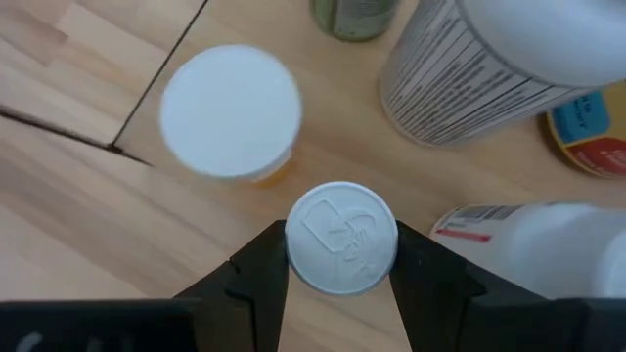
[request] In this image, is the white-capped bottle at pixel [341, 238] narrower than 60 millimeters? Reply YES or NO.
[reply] YES.
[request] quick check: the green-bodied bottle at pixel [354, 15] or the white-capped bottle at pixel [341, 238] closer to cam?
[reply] The white-capped bottle.
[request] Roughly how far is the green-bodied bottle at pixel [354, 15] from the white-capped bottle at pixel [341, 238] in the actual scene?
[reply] About 114 millimeters.
